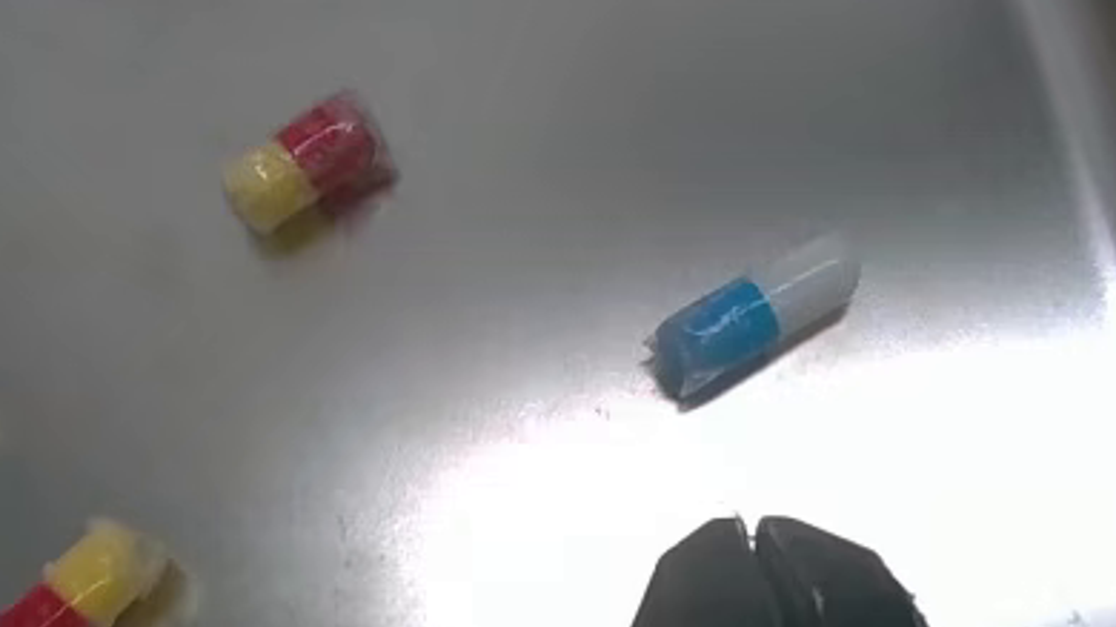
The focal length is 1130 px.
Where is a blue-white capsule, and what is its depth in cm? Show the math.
Location: (765, 307)
Opposite edges: (657, 372), (855, 256)
Apparent size = √((855 − 657)² + (372 − 256)²) = 229 px
True size ≈ 2.4 cm
Depth = focal length × true size / apparent size = 1130 × 2.4 / 229 = 11.8 cm
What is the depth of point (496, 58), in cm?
12.9
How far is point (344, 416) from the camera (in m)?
0.113
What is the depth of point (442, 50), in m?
0.129
